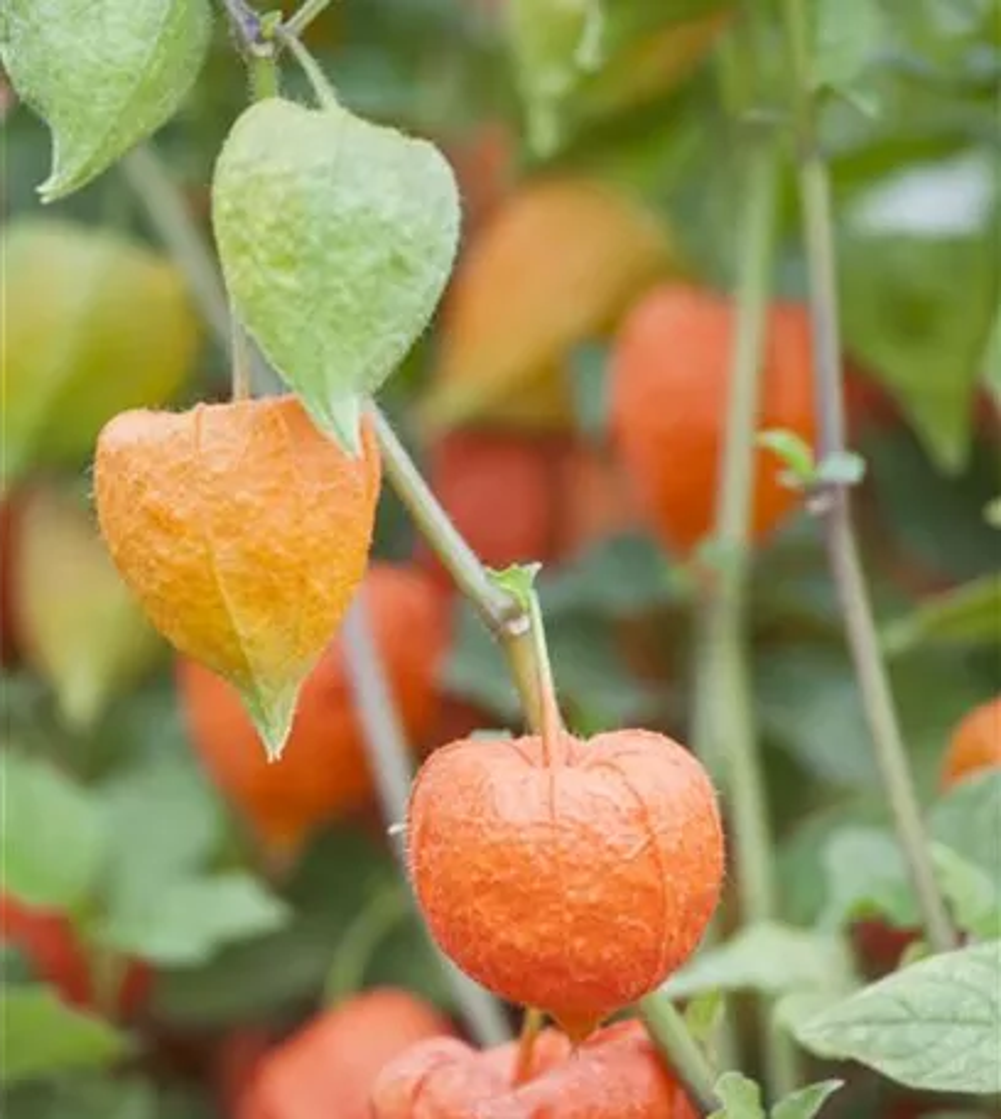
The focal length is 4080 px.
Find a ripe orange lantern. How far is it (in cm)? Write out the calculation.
Position in the image: (239, 538)
Endpoints: (182, 413), (285, 737)
Span in pixels = sqrt((285 - 182)**2 + (737 - 413)**2) = 340 px
Actual span ~ 5.1 cm
Distance from the camera = focal length * actual span / span in pixels = 4080 * 5.1 / 340 = 61.2 cm
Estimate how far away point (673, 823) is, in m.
0.62
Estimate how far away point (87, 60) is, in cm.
62.2
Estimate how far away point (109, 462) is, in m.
0.62
